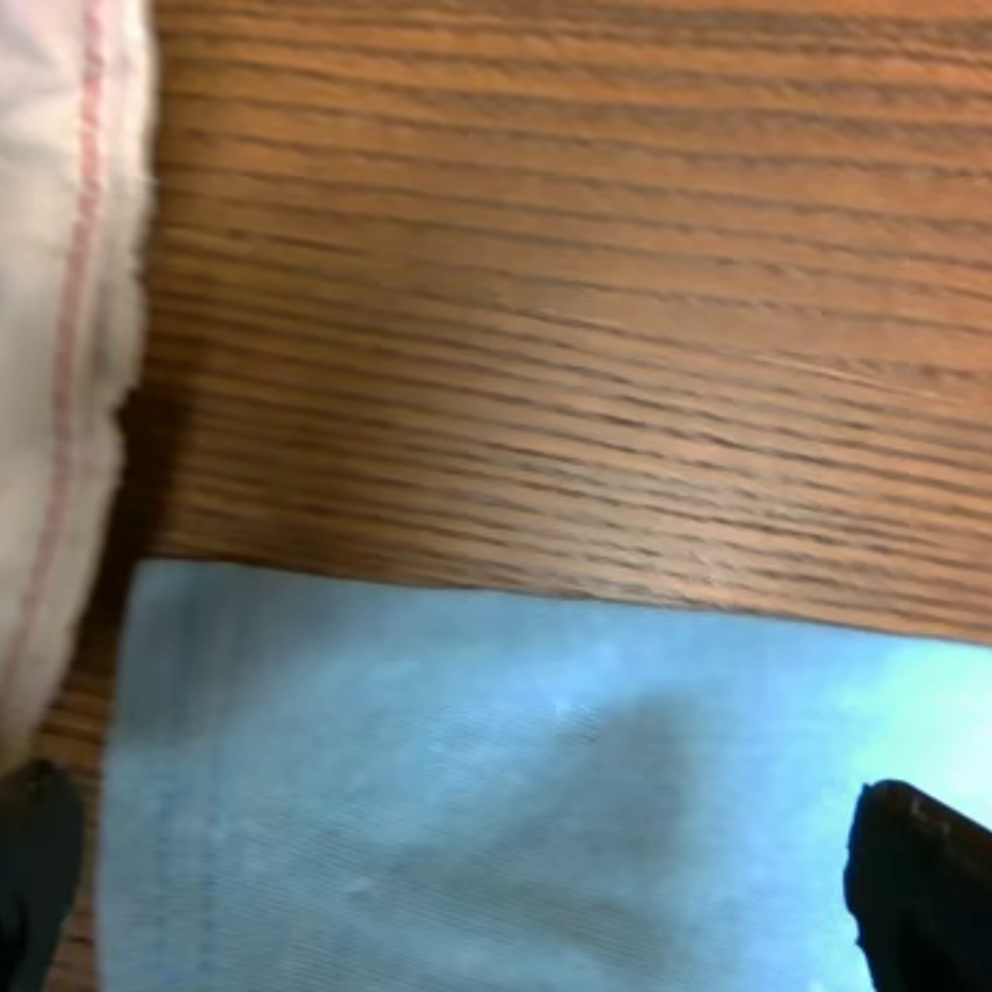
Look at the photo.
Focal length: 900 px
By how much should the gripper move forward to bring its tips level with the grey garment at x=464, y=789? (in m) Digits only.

0.031

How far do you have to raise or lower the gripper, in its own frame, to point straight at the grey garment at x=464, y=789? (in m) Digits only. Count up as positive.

-0.026

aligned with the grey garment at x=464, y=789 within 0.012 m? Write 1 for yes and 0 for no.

0

